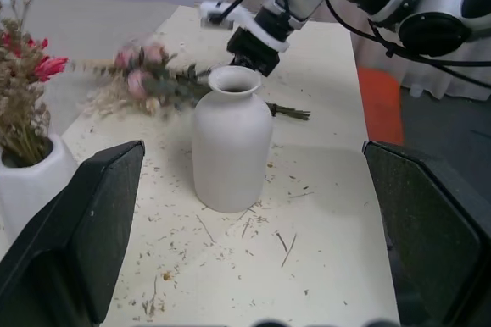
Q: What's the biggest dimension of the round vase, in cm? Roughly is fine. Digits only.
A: 14
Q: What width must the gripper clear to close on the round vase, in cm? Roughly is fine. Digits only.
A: 7
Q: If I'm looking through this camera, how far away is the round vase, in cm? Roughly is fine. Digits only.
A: 28
